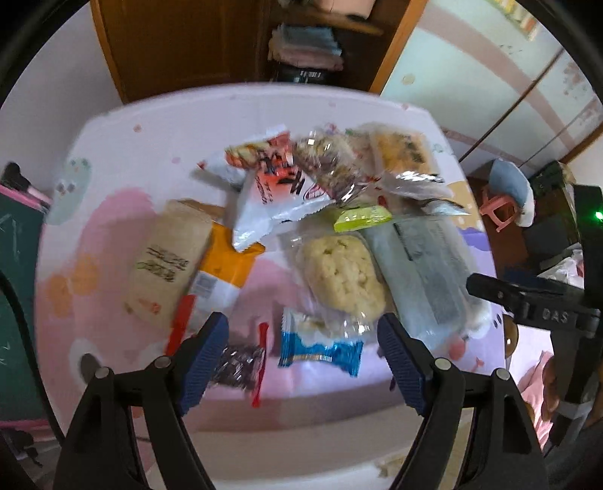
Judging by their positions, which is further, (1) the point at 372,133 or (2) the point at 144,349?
(1) the point at 372,133

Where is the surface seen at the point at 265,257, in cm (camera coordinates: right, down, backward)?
(-3.2, 0.2, -21.3)

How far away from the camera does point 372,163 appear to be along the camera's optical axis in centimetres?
24.1

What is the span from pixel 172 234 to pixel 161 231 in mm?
12

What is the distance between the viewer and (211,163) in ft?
0.603

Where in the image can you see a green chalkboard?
(11,264)

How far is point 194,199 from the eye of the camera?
0.718ft

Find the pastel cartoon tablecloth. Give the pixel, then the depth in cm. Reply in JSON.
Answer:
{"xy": [124, 162], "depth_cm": 21.9}

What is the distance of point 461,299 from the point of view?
17.9cm

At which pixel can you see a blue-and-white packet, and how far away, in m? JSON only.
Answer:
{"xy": [320, 349], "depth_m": 0.174}

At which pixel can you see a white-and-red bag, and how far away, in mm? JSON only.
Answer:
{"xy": [271, 196], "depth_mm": 174}

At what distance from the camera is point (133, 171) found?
0.714 ft

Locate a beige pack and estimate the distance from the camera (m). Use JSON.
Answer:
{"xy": [166, 260], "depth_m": 0.184}

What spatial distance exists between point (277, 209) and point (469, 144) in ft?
4.381

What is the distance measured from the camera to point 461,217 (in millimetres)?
270

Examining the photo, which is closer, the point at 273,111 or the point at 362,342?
the point at 362,342

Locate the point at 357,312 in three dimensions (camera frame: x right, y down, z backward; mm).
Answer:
(46, 46, -180)

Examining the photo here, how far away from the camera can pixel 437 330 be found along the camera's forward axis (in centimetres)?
16.5

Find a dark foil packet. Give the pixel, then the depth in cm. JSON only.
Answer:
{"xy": [237, 368], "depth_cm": 16.2}

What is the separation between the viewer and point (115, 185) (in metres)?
0.209

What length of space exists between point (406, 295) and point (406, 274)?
20 mm

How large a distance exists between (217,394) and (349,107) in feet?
1.314

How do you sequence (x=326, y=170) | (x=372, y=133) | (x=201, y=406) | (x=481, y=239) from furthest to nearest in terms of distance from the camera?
(x=481, y=239), (x=372, y=133), (x=326, y=170), (x=201, y=406)
